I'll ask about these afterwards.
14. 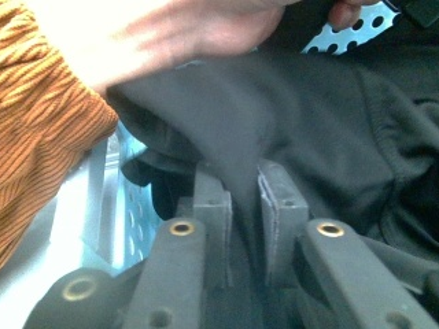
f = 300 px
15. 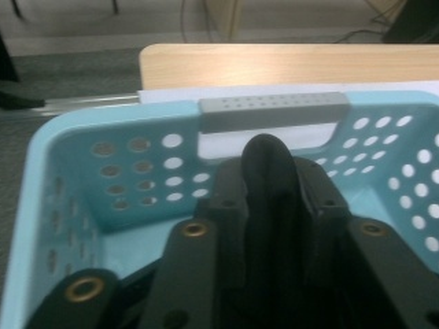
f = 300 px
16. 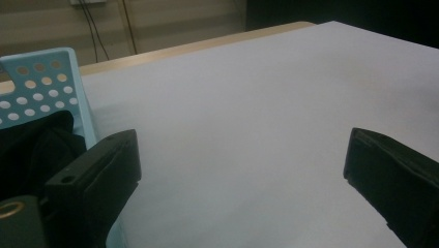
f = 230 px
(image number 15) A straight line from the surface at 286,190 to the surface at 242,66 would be 268 mm long.
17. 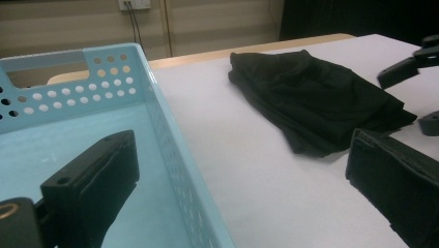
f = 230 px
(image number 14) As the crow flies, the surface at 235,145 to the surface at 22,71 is 79 mm.
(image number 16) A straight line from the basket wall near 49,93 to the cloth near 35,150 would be 87 mm long.
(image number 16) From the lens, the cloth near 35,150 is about 199 mm away.
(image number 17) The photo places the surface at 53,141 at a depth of 256 mm.
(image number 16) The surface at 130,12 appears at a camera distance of 1313 mm.
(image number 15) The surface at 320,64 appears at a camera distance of 349 mm.
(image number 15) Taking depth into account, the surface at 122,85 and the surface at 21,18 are 608 mm apart.
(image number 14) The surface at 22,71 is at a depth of 102 mm.
